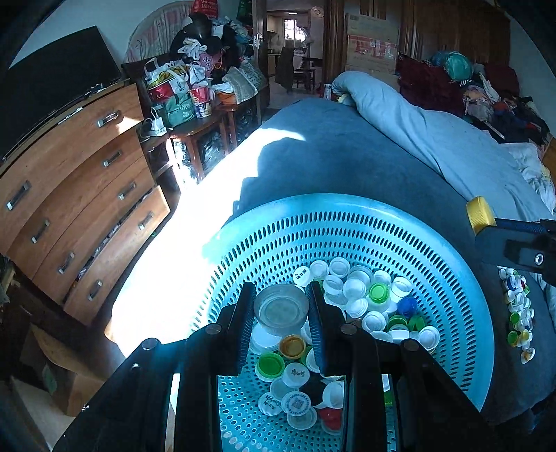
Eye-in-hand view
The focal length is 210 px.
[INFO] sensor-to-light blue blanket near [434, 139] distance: 58.3 centimeters.
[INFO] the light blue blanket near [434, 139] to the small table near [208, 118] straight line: 112.8 centimeters.
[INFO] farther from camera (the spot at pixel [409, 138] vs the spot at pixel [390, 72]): The spot at pixel [390, 72].
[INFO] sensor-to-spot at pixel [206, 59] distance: 98.5 centimeters.
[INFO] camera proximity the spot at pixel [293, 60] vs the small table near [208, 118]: The small table near [208, 118].
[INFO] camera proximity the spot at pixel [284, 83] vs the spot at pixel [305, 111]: The spot at pixel [305, 111].
